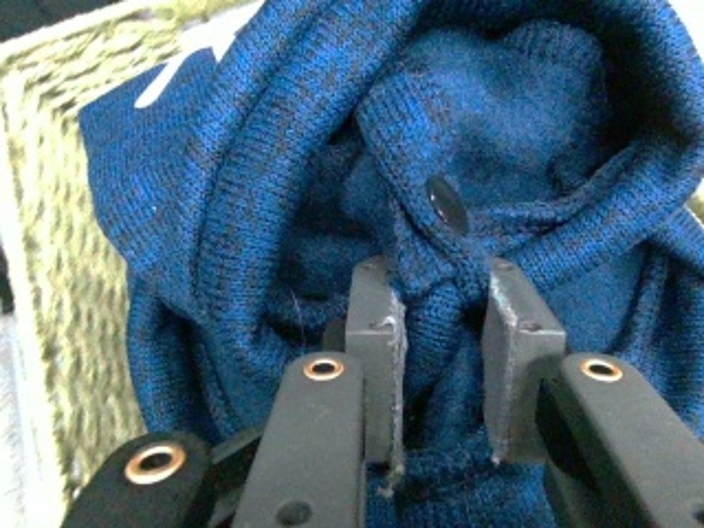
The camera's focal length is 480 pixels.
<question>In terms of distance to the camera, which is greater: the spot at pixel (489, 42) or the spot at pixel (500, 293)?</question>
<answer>spot at pixel (489, 42)</answer>
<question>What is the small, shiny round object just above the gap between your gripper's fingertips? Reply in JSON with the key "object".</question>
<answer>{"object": "button"}</answer>
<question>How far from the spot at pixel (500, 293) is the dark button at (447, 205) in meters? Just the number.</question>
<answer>0.020</answer>
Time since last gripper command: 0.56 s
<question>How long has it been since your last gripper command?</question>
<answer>It has been 0.56 s since my last gripper command.</answer>
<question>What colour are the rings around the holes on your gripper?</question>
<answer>The rings are a coppery colour.</answer>
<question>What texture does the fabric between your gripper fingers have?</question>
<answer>ribbed knit</answer>
